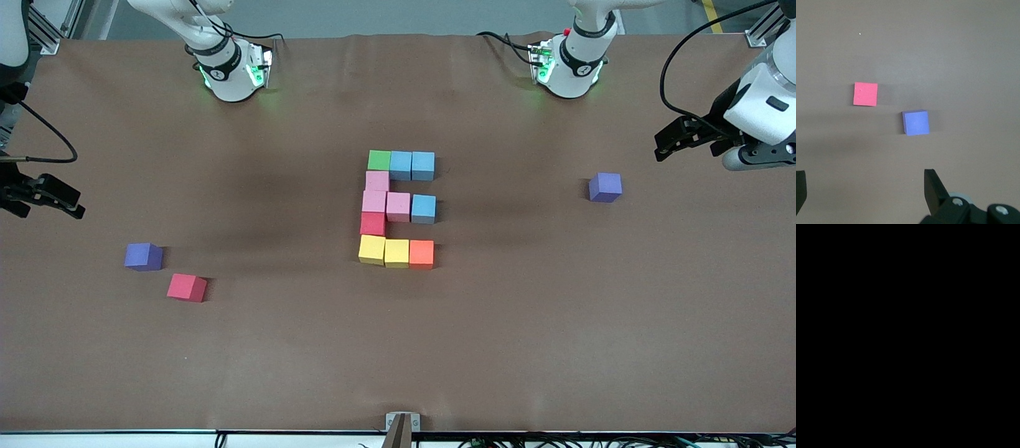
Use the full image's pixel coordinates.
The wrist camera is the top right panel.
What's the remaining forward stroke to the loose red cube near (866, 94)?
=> About 36.3 cm
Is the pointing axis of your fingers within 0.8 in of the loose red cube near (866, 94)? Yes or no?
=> No
